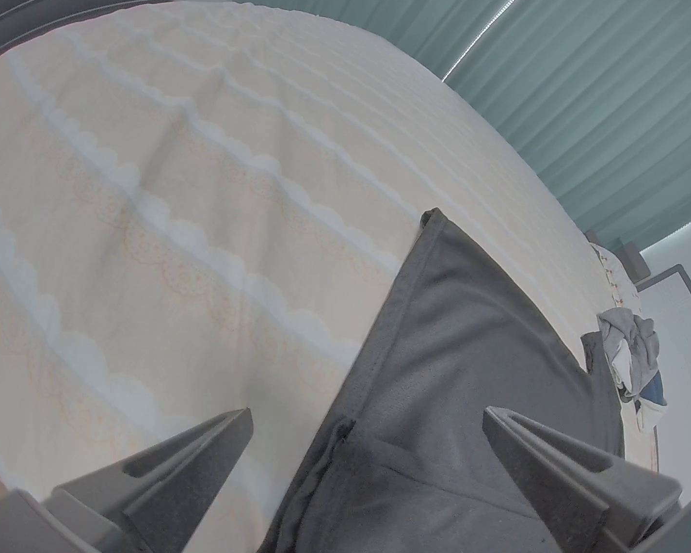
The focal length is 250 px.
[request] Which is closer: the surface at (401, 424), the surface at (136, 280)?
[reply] surface at (136, 280)
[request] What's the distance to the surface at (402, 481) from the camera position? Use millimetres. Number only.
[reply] 104
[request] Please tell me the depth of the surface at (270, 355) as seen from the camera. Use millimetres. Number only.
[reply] 114
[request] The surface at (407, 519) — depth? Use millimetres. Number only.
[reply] 94
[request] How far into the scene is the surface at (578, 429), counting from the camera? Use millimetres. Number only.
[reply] 201
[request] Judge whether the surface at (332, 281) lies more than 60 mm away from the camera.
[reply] yes
